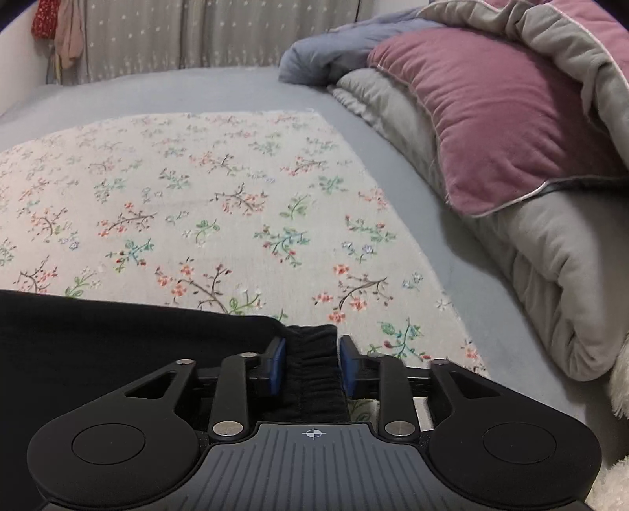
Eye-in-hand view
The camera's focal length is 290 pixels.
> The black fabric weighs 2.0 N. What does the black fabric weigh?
2.0 N
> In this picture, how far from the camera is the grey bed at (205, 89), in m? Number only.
0.629
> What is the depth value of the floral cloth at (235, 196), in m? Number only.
0.271
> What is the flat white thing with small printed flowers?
It is a floral cloth.
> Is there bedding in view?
Yes, there is bedding in view.
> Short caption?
Gripper holding black fabric over a bed
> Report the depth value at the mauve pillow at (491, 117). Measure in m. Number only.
0.195
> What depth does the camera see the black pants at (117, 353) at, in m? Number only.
0.118
